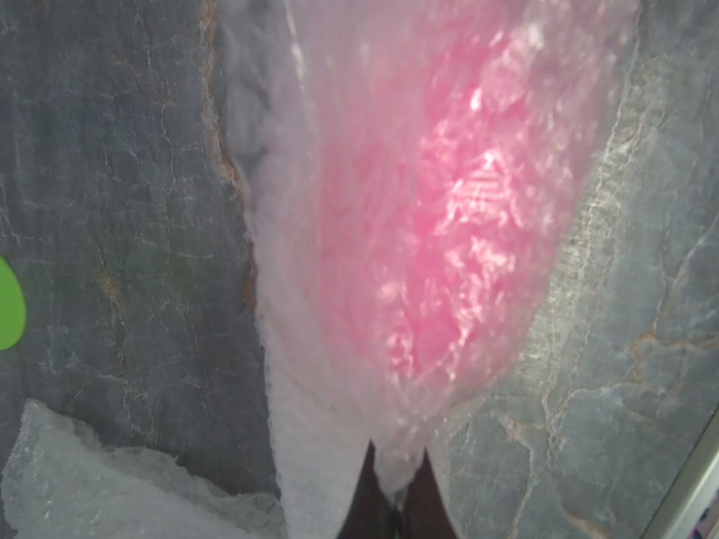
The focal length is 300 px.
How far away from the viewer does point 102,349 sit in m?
0.22

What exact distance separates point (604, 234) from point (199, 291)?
0.22 m

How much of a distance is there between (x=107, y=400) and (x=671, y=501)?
348mm

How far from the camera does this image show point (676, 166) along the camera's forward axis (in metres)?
0.12

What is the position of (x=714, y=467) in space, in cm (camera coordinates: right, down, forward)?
(17.8, 9.3, 13.5)

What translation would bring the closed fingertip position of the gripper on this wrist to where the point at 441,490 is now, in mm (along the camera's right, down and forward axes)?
(39, 71, 77)

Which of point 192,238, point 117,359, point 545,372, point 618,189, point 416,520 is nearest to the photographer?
point 416,520

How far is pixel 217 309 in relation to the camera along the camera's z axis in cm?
19.1

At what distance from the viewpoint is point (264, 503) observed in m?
0.21

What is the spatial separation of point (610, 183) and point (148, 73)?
24.0 cm

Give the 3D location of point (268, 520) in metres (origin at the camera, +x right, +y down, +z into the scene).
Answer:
(-0.059, 0.155, 0.208)

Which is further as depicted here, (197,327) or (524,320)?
(197,327)

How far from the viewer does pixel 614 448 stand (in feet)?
0.47

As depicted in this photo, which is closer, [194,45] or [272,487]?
[194,45]

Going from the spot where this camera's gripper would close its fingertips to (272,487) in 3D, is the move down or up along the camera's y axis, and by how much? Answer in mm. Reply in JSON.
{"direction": "down", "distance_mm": 84}

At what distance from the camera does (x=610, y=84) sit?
0.385ft

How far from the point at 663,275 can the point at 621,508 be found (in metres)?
0.12

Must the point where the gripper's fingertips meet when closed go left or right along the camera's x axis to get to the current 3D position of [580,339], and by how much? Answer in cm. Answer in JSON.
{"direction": "right", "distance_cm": 9.9}

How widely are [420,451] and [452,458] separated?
0.375ft

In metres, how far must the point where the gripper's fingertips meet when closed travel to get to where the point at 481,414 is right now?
0.09

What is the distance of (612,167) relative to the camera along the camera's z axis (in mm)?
123

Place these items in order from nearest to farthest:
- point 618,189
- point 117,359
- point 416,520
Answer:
point 416,520 → point 618,189 → point 117,359

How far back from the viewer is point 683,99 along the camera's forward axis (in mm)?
112

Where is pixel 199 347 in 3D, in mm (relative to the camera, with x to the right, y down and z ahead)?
(-98, 46, 199)

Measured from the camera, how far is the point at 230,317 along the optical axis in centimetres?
18.9

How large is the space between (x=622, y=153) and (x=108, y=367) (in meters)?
0.32
